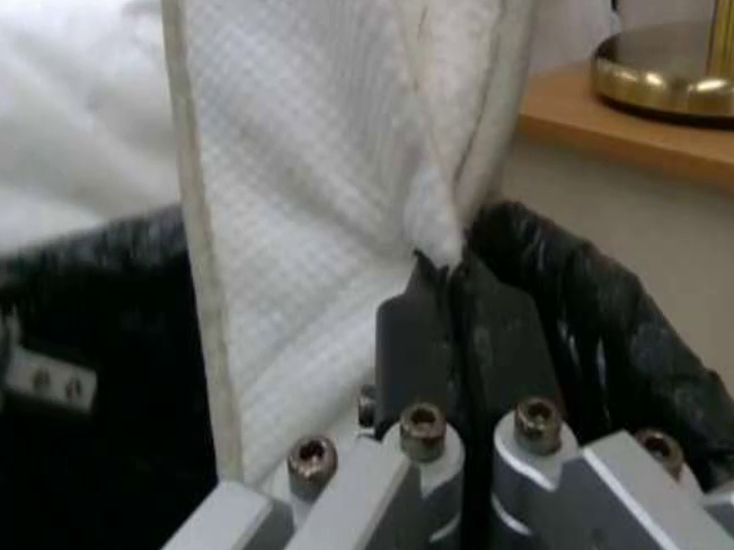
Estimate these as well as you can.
What's the distance to the surface at [494, 135] from the camera position? Roughly is fine.
Answer:
It's 0.15 meters away.
In three-dimensional space, how far apart are the surface at [93, 159] and the surface at [494, 135]? Roughly is fine.
Answer:
approx 0.33 meters
Given the surface at [385, 541] and the surface at [230, 151], return the one farther from the camera.
Answer:
That's the surface at [230, 151].
